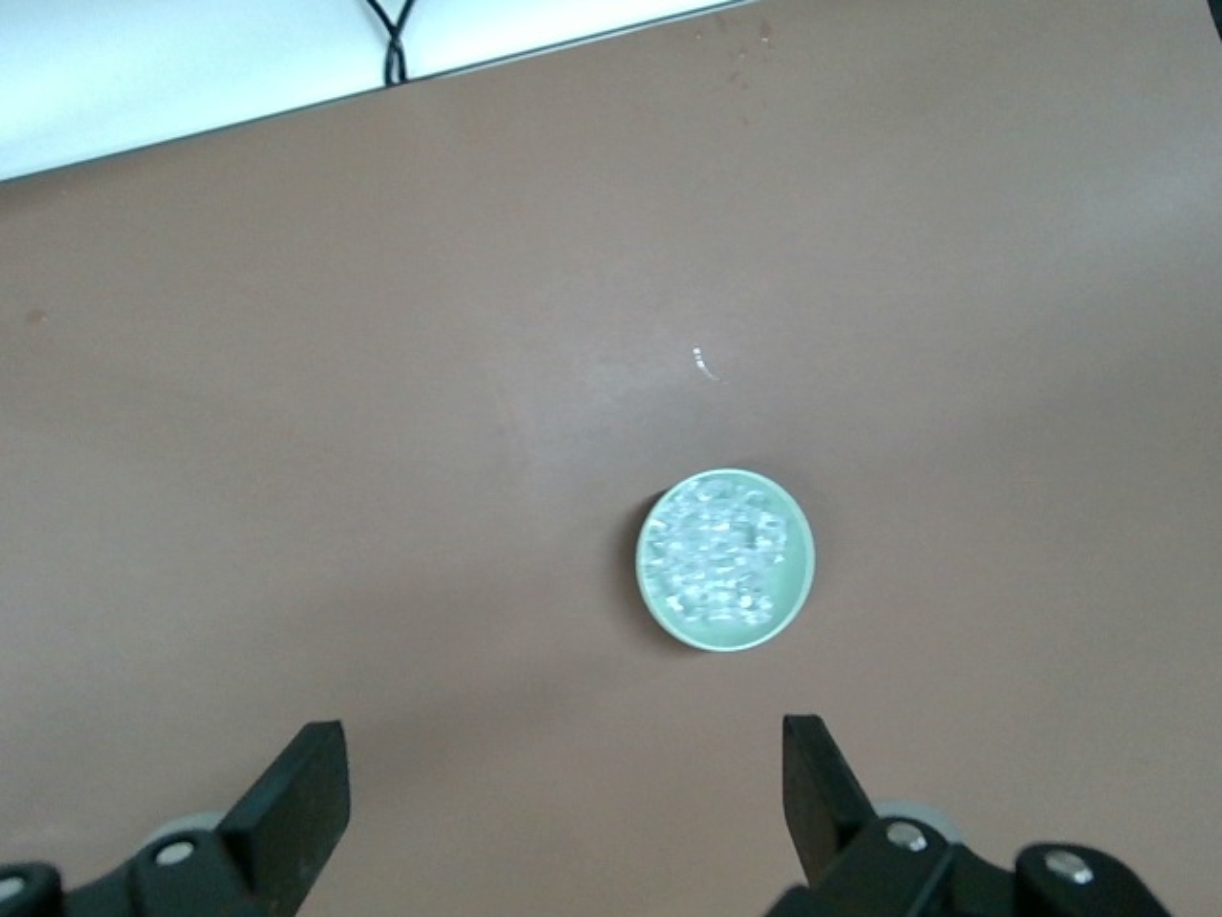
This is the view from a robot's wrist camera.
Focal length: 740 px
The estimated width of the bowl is 5 inches.
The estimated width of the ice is 4 inches.
